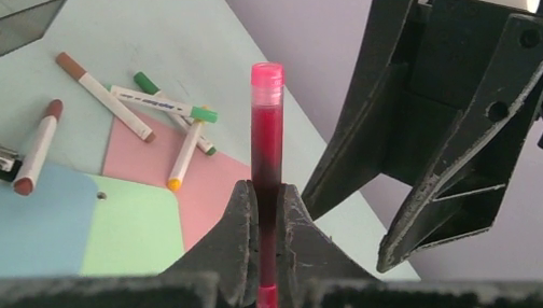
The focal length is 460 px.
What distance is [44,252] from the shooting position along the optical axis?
1.070 feet

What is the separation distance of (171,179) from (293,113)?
0.331 meters

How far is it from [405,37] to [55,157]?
0.994 feet

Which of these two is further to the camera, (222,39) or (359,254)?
(222,39)

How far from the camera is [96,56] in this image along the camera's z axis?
0.497 metres

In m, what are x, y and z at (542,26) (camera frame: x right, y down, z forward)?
(0.111, -0.052, 0.186)

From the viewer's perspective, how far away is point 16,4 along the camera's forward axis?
367mm

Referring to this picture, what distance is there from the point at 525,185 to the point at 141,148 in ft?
1.744

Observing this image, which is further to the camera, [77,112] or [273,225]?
[77,112]

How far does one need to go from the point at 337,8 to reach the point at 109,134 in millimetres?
458

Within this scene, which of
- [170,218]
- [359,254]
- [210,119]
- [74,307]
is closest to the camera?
[74,307]

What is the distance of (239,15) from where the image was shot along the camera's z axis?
2.777 ft

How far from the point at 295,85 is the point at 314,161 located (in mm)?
178

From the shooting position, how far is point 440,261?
739 mm

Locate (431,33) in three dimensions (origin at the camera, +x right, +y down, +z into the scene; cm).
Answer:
(7.8, -5.9, 22.3)

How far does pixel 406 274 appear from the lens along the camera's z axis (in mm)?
692

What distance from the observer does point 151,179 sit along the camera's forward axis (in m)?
0.446

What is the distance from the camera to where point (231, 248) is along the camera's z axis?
0.306ft

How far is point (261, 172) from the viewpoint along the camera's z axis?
140 mm

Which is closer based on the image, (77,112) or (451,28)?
(451,28)

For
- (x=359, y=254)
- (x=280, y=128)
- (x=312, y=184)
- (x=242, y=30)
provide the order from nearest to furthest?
(x=280, y=128) → (x=312, y=184) → (x=359, y=254) → (x=242, y=30)

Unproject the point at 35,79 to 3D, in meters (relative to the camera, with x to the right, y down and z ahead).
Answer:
(-0.216, -0.068, 0.422)

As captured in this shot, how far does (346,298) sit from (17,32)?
36.7 centimetres
